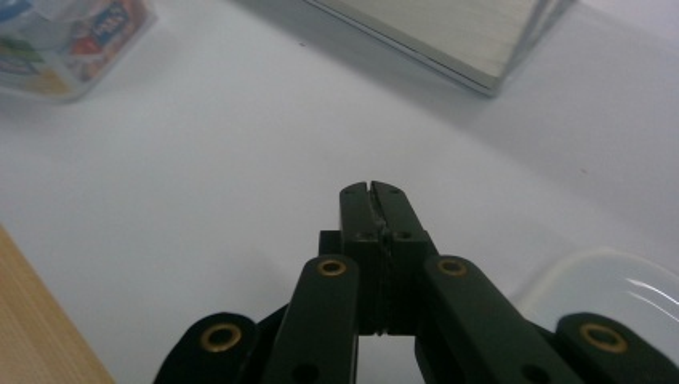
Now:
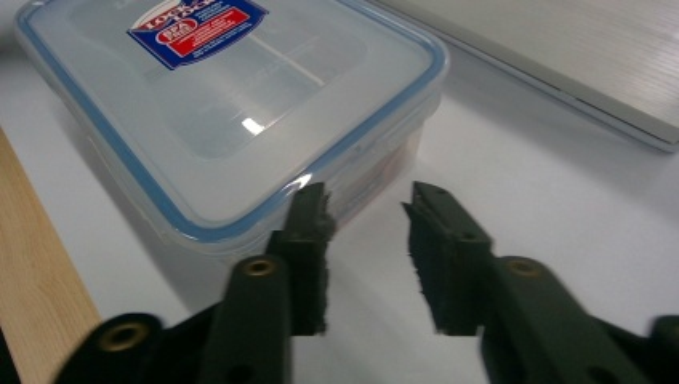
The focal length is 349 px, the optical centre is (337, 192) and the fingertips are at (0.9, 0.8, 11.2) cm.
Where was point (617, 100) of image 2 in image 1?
[452, 56]
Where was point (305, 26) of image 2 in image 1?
out of view
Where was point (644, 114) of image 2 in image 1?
[472, 67]
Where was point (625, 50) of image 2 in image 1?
[464, 20]
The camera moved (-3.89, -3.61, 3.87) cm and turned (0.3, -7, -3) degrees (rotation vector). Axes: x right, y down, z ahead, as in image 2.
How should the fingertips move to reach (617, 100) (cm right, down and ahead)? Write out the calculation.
Match in image 1: (452, 56)
Lens distortion: small
Without the rotation = (452, 56) rotated by (-0.3, 7, 3) degrees = (509, 59)
Shift in x = 509 - 617 = -108 px
Pixels from centre = 509 - 337 = 172 px
Depth = (focal length · move right - pixels from centre · move ahead) / shift = (349 · (-3.89) - 172 · 3.87) / (-108) = (-1357.61 - 665.64) / (-108) = -2023.25 / (-108) = 18.7 cm
Right of the camera ≈ 15.1 cm
Down from the camera ≈ -5.1 cm
Offset = (right, down, depth) - fingertips = (15.1, -5.1, 18.7) - (0.9, 0.8, 11.2) = (14.2, -5.9, 7.5) cm
Between the fingers? no
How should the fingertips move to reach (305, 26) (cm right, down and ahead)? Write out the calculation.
Match in image 1: out of view, so can't triangulate
Depth ≈ 15.4 cm
Right of the camera = (x - centre x) · depth / focal length = (305 - 337) · 15.4 / 349 = -1.4 cm
Down from the camera = (y - centre y) · depth / focal length = (26 - 192) · 15.4 / 349 = -7.3 cm
Offset = (right, down, depth) - fingertips = (-1.4, -7.3, 15.4) - (0.9, 0.8, 11.2) = (-2.3, -8.1, 4.2) cm
Between the fingers? no
